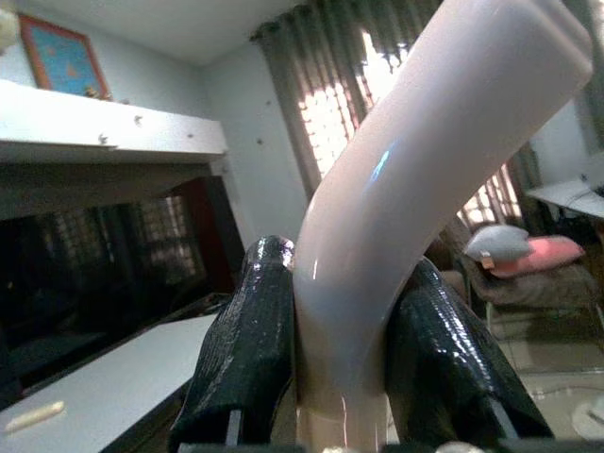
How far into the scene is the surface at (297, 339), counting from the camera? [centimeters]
7.2cm
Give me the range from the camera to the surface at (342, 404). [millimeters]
75mm
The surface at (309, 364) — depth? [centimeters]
7.3cm
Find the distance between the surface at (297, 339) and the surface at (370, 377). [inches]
0.6in
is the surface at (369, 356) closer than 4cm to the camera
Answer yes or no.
no
